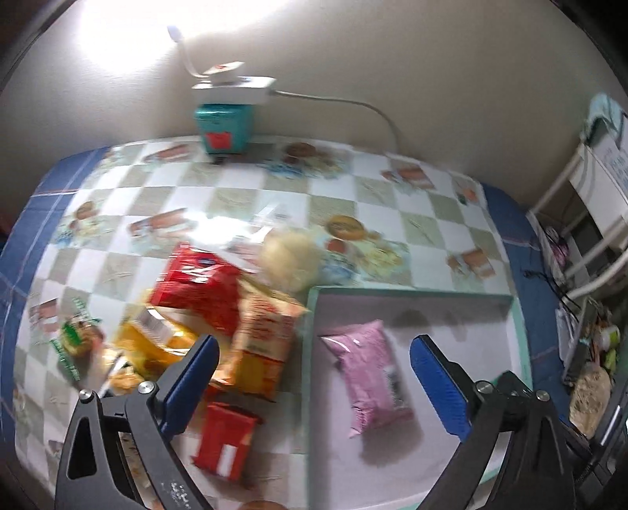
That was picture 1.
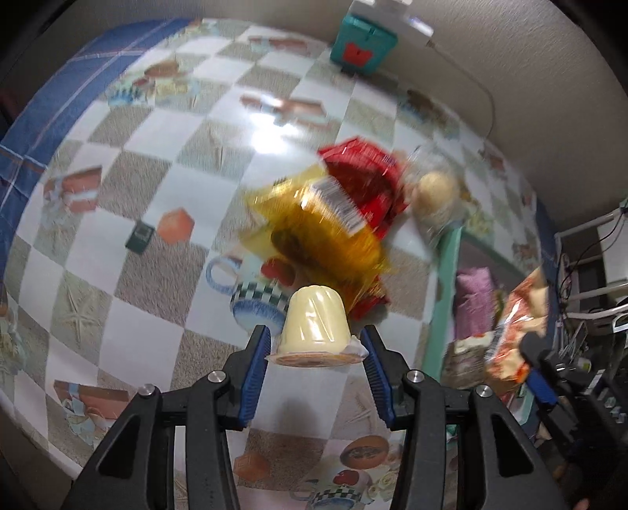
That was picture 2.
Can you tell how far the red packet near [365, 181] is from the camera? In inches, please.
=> 7.3
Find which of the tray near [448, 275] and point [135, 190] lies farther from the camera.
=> tray near [448, 275]
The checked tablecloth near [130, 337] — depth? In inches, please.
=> 5.5
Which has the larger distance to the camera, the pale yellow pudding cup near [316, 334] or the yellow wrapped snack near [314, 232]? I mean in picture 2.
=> yellow wrapped snack
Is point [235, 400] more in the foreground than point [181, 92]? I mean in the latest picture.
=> Yes
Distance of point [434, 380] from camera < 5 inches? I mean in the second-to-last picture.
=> Yes
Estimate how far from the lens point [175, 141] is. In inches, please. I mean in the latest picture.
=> 6.9
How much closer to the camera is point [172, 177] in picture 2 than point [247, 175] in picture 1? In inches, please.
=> 6.3
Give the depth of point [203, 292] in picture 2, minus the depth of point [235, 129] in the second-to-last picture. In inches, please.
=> -5.6
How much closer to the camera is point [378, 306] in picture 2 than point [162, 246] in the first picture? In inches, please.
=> 2.0
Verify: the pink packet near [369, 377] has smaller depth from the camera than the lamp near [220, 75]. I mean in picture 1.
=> Yes
